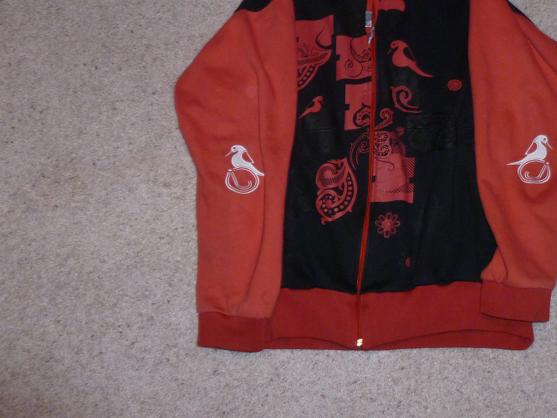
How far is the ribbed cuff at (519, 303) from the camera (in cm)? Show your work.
Endpoints: (480, 296), (549, 306)
True span ≈ 10.9 cm
Span in the image = √((549 − 480)² + (306 − 296)²) = 70 px
Focal length ≈ 690 px
Distance from the camera = focal length × true span / span in the image = 690 × 10.9 / 70 = 107.4 cm
